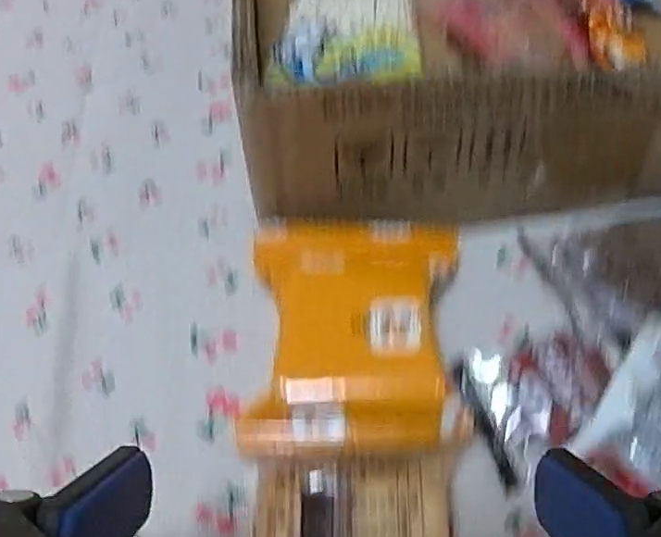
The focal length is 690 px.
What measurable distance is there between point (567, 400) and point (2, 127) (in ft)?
0.968

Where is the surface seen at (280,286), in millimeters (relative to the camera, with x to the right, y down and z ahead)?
(-17, 6, 235)

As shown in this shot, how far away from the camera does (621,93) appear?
0.727ft

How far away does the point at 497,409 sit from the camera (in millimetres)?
219

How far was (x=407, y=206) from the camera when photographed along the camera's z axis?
0.257 meters

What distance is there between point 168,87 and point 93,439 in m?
0.187

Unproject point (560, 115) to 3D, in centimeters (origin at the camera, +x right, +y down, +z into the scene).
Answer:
(8.0, -5.4, 22.8)

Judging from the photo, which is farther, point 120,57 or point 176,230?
point 120,57

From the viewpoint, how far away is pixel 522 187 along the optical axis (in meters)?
0.256

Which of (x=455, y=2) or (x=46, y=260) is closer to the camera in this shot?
(x=46, y=260)

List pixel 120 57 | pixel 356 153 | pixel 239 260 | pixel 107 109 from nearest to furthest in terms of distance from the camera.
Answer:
pixel 356 153, pixel 239 260, pixel 107 109, pixel 120 57

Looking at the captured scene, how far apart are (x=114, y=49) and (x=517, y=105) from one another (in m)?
0.237

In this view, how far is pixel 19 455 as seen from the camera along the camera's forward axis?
0.717 feet

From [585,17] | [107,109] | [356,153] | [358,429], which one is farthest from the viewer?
[107,109]

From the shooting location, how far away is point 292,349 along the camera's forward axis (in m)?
0.209

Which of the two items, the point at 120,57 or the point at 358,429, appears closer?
the point at 358,429

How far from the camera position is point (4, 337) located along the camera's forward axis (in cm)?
24.8

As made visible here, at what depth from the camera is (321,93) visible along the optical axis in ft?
0.680

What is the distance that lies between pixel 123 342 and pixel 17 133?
146mm

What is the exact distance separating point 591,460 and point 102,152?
24.6 cm

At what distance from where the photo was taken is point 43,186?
29.6 centimetres

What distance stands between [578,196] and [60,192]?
0.732ft

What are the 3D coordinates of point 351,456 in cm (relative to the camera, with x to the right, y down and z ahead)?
(0.6, 5.6, 19.9)
